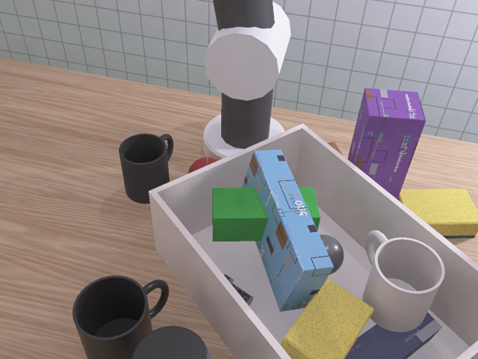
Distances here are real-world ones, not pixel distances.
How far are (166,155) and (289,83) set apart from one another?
1.606ft

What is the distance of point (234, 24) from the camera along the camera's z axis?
70.4cm

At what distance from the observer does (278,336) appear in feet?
2.125

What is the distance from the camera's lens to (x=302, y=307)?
613 millimetres

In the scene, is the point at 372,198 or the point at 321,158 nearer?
the point at 372,198

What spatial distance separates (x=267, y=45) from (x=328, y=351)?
0.398 meters

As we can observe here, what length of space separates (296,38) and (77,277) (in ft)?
2.215

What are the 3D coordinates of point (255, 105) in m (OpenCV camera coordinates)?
(0.025, -0.115, 0.795)

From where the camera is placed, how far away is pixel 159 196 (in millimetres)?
654

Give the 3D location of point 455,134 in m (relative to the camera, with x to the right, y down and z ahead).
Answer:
(0.485, -0.100, 1.150)

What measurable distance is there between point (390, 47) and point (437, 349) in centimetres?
63.5

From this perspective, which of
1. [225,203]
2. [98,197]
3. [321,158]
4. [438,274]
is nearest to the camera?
[438,274]

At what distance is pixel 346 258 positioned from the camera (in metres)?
0.739

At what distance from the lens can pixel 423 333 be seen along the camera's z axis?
613 millimetres

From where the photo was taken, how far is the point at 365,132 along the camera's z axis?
0.698 metres

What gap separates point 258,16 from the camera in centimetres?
70.0

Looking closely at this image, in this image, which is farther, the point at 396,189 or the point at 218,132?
the point at 218,132
